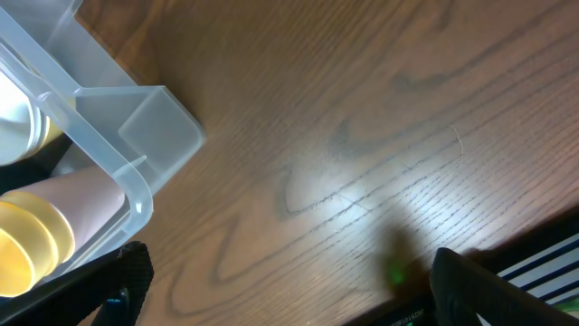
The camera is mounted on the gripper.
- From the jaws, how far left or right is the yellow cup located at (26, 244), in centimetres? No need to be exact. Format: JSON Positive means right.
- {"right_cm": -19}
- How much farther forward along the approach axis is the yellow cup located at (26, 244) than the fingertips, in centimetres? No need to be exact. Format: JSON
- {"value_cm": 9}
